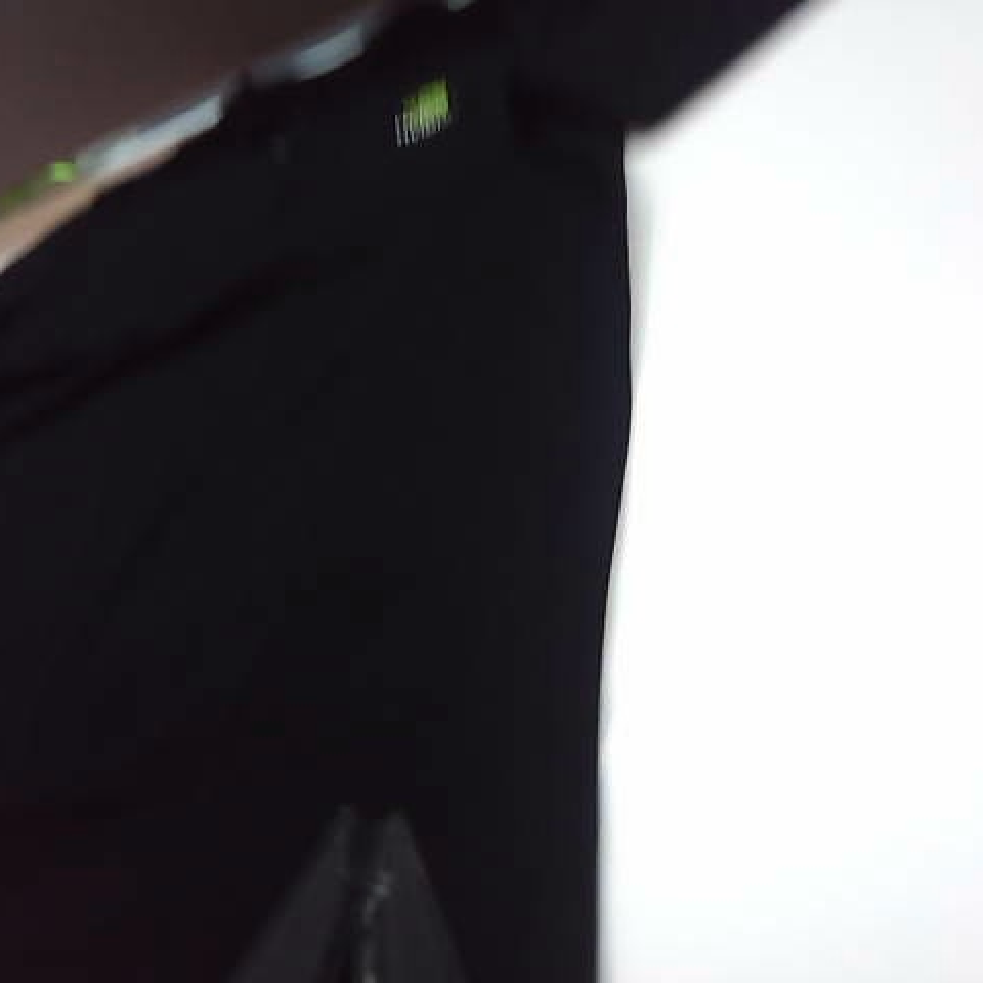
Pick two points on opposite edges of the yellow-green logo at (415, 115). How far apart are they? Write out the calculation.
True size ≈ 3.2 cm
Opposite edges: (396, 124), (449, 101)
Size in pixels = √((449 - 396)² + (124 - 101)²) = 58 px
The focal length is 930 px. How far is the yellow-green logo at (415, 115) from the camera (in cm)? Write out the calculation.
Depth = focal length × true size / size in pixels = 930 × 3.2 / 58 = 51.3 cm
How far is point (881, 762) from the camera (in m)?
0.178
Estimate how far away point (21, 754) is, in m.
0.300
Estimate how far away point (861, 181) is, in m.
0.302
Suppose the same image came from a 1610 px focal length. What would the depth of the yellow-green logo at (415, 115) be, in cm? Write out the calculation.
Depth = focal length × true size / size in pixels = 1610 × 3.2 / 58 = 88.8 cm
